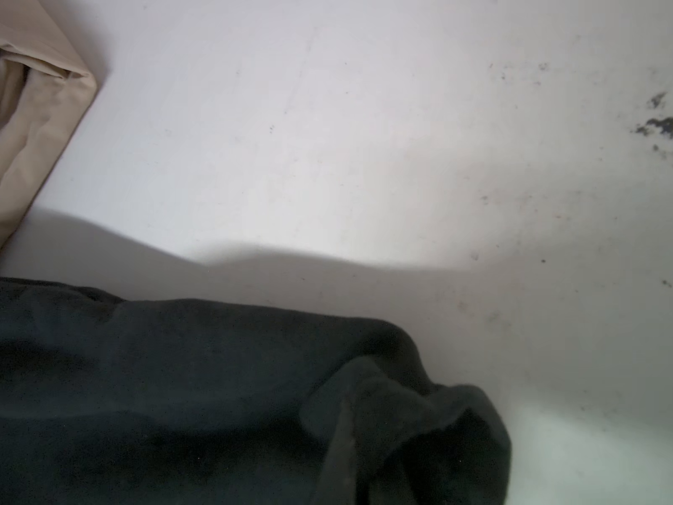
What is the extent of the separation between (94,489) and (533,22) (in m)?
0.325

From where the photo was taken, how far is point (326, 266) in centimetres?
16.2

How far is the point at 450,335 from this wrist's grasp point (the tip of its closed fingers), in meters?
0.063

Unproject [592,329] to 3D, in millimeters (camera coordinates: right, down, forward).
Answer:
(112, 31, 114)

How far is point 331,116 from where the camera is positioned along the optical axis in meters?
0.177

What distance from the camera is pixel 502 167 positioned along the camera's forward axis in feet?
0.450

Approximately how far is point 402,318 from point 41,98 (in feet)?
1.156

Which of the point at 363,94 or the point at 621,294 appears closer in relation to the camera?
the point at 621,294

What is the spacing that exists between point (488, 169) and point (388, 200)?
54mm

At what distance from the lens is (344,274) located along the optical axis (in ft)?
0.517

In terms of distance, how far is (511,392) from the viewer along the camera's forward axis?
0.401ft

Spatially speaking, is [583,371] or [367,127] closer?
[583,371]

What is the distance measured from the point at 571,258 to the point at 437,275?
0.198ft

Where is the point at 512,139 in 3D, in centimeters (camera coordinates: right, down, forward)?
(9.1, -5.5, 13.7)

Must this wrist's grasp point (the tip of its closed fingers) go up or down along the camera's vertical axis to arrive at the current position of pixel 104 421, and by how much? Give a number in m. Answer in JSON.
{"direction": "down", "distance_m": 0.039}

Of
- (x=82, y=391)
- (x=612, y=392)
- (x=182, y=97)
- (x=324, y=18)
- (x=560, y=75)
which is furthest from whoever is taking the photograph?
(x=182, y=97)

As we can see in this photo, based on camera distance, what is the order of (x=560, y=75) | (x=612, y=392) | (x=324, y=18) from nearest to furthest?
(x=612, y=392) → (x=560, y=75) → (x=324, y=18)

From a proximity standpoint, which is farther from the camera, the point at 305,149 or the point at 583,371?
the point at 305,149

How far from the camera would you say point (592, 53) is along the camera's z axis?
0.130 metres

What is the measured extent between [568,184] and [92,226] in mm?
319

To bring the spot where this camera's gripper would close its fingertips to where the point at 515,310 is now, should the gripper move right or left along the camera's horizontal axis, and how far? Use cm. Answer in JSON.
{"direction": "right", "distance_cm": 7.6}

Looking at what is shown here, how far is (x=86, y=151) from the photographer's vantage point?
257 mm

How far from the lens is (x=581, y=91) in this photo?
0.130 m

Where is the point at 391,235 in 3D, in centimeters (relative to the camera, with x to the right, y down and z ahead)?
(3.0, -0.9, 15.2)

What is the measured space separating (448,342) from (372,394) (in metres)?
0.061

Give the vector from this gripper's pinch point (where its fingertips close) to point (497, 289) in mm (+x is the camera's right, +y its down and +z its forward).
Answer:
(70, -32, 35)

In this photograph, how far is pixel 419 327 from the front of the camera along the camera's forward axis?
140 millimetres
